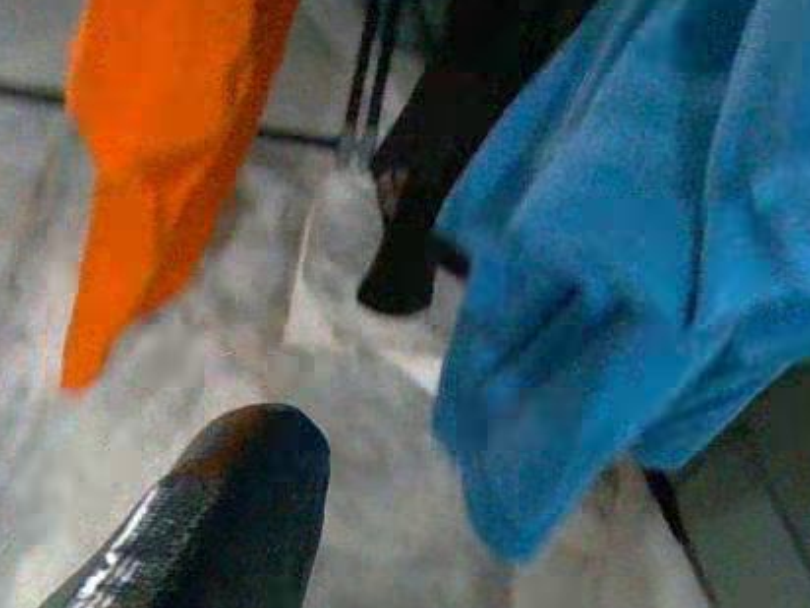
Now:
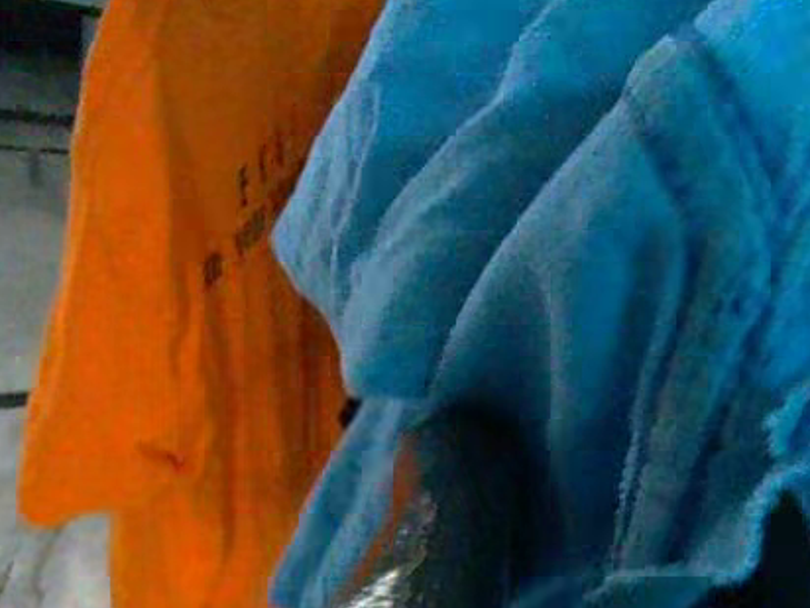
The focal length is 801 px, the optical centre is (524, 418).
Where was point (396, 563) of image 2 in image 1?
on the gripper
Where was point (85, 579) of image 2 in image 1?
[55, 295]
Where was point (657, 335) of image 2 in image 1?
moved
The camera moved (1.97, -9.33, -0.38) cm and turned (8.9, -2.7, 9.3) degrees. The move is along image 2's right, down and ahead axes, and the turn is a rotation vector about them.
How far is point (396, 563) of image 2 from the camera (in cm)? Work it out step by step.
Match in image 1: it moves with the camera, so can't triangulate
Depth by eye ≈ 6.5 cm
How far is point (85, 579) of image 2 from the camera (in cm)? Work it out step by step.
Match in image 1: (55, 295)
Lens distortion: small
Corrected for the turn = (55, 295) rotated by (-8.9, 2.7, -9.3) degrees = (103, 493)
Shift in y = 493 - 579 = -86 px
Pixels from centre = 493 - 418 = 75 px
Depth = (focal length · move down - pixels from centre · move ahead) / shift = (801 · (-9.33) - 75 · (-0.38)) / (-86) = (-7473.33 - (-28.5)) / (-86) = -7444.83 / (-86) = 86.6 cm
